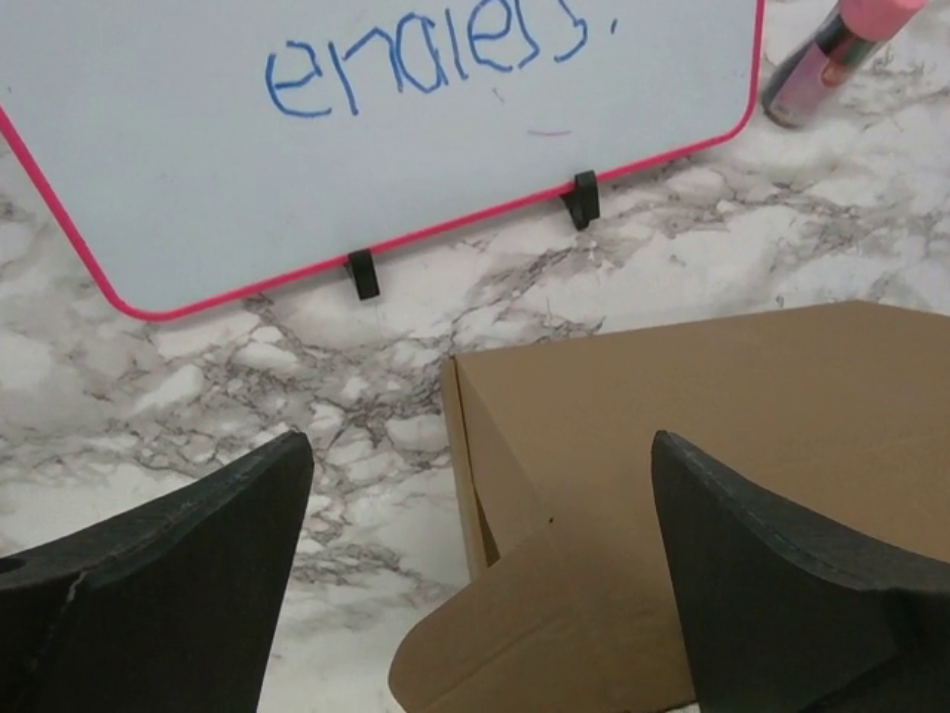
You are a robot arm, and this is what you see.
> So, the pink-capped bottle at (839, 37) or the whiteboard at (248, 137), which would you say is farther from the gripper's fingertips?
The pink-capped bottle.
> In relation to the cardboard at (900, 437), is the whiteboard at (248, 137) right or left in the image?
Left.
> Picture-wise, does getting the cardboard at (900, 437) to the whiteboard at (248, 137) require moving it down or up?
Up.
> Would a robot that picked up the cardboard at (900, 437) and carried it to the pink-capped bottle at (839, 37) need to move it farther from the camera or closer to the camera?
Farther.
